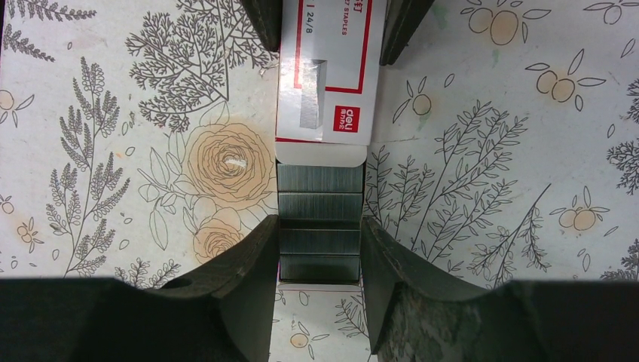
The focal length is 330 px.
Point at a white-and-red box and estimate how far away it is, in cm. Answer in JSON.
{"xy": [331, 28], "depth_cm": 12.0}
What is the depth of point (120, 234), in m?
0.158
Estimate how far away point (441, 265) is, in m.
0.157
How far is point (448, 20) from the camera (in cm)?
13.0
